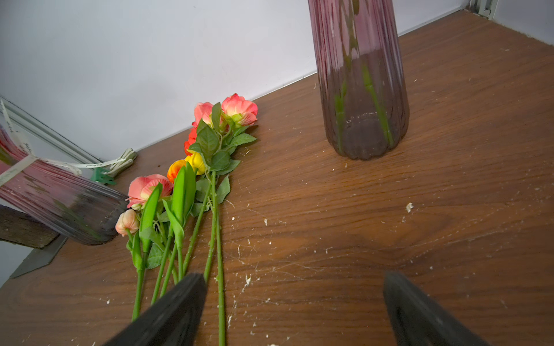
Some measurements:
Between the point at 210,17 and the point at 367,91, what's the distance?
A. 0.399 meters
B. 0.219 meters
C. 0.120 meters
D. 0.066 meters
A. 0.399 meters
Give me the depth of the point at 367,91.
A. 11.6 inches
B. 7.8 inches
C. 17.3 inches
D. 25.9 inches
B. 7.8 inches
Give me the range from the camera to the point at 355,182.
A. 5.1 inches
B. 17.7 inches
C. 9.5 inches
C. 9.5 inches
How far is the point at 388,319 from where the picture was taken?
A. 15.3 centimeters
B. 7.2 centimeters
A. 15.3 centimeters
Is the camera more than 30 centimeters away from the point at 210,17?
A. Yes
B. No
A. Yes
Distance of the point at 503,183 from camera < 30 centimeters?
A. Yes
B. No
A. Yes
